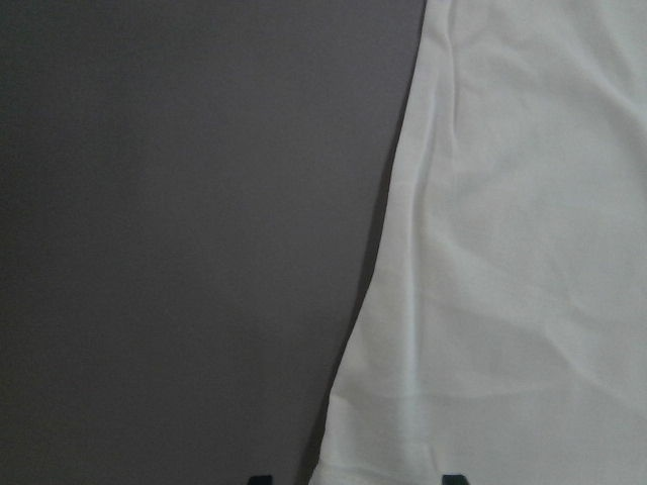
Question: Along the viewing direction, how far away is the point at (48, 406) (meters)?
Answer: 0.156 meters

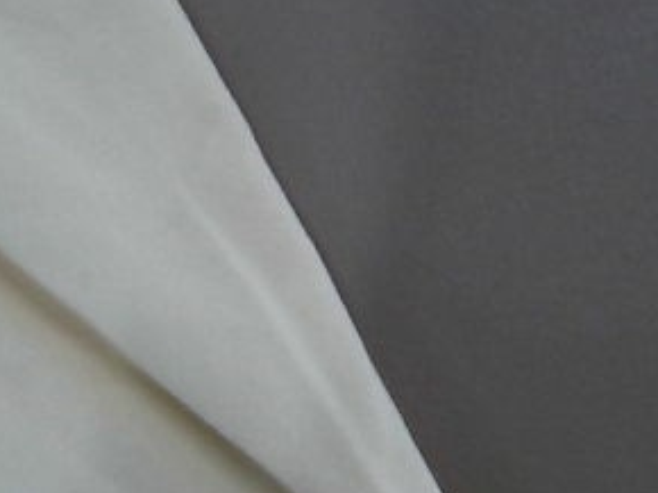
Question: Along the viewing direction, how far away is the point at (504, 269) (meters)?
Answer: 0.174 meters

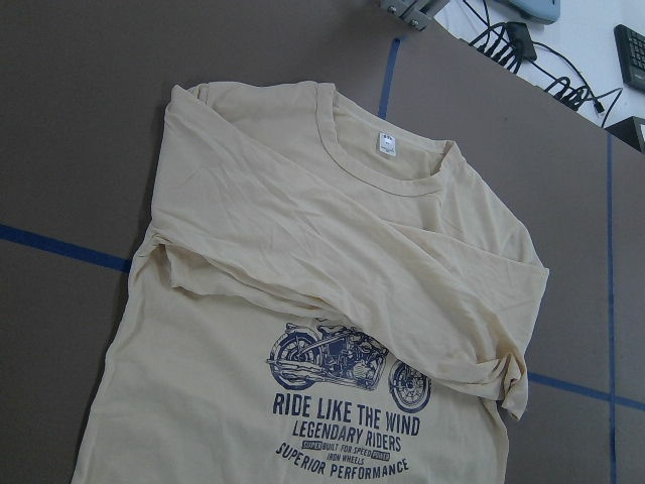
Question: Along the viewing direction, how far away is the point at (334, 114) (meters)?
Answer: 0.489 meters

